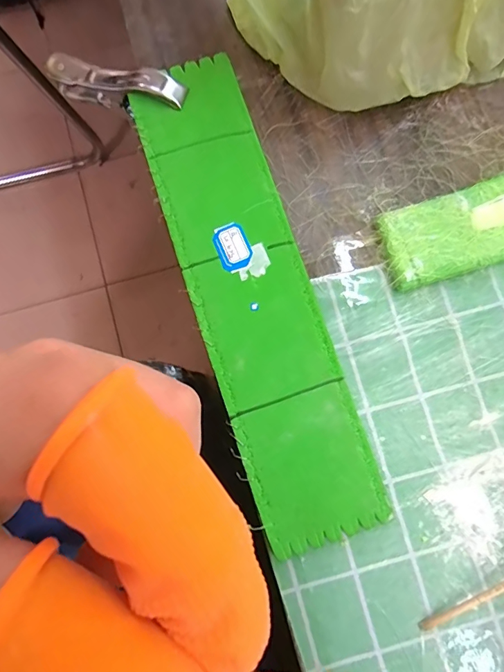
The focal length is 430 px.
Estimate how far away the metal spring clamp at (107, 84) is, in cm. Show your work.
Edge pixels: (47, 73), (186, 97)
Physical size: about 11.0 cm
Size in pixels = sqrt((186 - 47)^2 + (97 - 73)^2) = 141 px
Depth = focal length * physical size / size in pixels = 430 * 11.0 / 141 = 33.5 cm
